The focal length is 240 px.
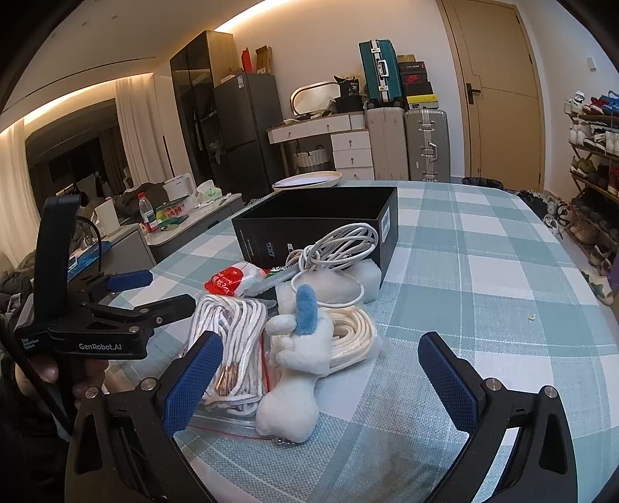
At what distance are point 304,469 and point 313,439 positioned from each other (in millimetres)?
22

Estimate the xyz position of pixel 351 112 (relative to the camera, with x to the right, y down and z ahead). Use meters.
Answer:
(0.255, -1.295, 1.666)

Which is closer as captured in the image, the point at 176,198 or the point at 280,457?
the point at 280,457

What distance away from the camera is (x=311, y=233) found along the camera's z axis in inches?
9.14

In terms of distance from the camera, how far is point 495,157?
1.665m

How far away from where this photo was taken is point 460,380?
0.066 meters

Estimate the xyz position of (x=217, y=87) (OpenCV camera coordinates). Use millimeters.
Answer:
(-1129, -1956, 1833)

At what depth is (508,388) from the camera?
112 mm

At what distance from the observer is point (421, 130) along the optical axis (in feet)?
4.866

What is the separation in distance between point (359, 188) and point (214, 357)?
272 mm

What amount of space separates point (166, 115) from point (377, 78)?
2867 mm

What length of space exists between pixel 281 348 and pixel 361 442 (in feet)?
0.253

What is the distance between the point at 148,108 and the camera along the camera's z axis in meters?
2.253

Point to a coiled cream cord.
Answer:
(353,337)

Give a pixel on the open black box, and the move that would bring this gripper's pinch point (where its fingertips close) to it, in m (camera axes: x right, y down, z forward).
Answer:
(320, 221), offset (-0.001, -0.080, 0.091)

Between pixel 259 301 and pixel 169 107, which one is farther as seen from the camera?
pixel 169 107

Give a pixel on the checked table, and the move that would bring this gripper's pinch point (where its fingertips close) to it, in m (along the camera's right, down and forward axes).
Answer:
[483, 271], offset (0.184, -0.033, 0.097)

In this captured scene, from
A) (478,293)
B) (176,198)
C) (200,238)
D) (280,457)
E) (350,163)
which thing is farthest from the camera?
(350,163)

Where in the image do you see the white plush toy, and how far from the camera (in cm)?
(298, 372), 13.2 cm

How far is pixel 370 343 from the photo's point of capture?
159 millimetres

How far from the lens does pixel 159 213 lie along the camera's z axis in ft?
3.663
